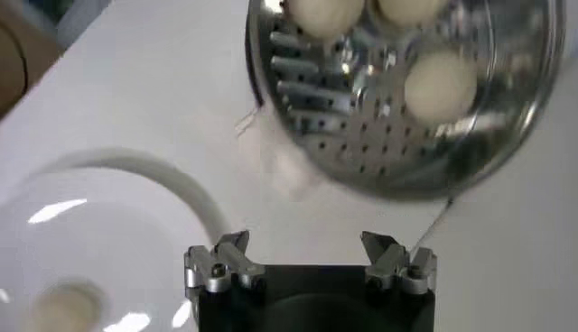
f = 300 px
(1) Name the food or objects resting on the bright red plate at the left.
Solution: The plate at the left is white, not red, and it holds a pale, rounded item.
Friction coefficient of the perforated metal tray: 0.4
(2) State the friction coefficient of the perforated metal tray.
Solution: The friction coefficient of the perforated metal tray is 0.4.
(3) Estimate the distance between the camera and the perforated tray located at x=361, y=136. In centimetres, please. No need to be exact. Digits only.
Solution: 33
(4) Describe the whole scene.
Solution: A dark gripper with two metallic fingers reaches over a white surface. A shiny perforated metal tray holding pale round items is at the upper right, and a white plate with another pale round item is at the lower left.
